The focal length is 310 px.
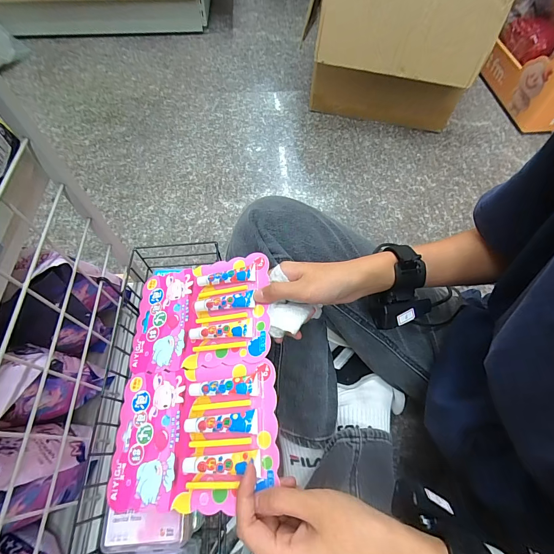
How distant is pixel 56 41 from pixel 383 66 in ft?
3.730

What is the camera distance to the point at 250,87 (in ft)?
3.199

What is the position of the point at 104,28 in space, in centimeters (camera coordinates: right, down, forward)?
(-62.4, -89.7, 108.1)

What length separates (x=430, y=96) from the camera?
79.6cm

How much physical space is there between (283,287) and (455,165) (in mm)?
731

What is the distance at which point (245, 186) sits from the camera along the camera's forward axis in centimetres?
78.2

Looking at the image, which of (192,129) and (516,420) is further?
(192,129)

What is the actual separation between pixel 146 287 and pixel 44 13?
4.126ft

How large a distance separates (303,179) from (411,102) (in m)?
0.348

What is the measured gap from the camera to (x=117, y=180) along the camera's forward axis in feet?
2.553

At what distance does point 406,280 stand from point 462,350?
0.496 ft

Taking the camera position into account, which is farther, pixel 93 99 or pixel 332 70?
pixel 93 99

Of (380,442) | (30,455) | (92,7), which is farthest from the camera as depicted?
(92,7)

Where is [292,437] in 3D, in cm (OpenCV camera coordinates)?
(2.1, 22.2, 44.8)

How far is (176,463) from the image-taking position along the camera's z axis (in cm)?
31.3

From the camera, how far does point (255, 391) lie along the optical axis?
0.313 meters

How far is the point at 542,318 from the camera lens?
242 millimetres

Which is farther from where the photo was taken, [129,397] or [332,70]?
[332,70]

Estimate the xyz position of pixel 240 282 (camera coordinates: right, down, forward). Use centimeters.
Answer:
(-4.3, 0.6, 36.7)

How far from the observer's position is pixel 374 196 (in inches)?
30.29

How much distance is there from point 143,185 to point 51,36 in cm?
85.6

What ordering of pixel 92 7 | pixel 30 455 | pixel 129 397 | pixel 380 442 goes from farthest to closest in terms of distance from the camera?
pixel 92 7 > pixel 380 442 > pixel 129 397 > pixel 30 455

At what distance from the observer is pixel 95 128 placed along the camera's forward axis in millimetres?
860
